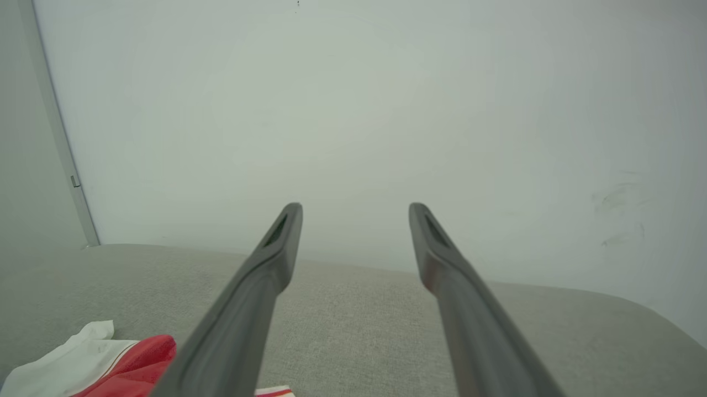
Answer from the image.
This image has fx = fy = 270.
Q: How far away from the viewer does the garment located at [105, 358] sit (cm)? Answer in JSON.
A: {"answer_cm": 27.9}
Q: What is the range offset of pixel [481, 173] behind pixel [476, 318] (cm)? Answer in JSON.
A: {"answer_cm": 49.1}
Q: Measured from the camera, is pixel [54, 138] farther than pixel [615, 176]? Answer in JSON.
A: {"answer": true}
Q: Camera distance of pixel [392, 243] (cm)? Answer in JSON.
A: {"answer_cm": 63.0}
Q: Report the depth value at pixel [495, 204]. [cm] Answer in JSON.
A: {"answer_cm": 56.4}
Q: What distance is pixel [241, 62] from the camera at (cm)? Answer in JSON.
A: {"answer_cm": 59.4}
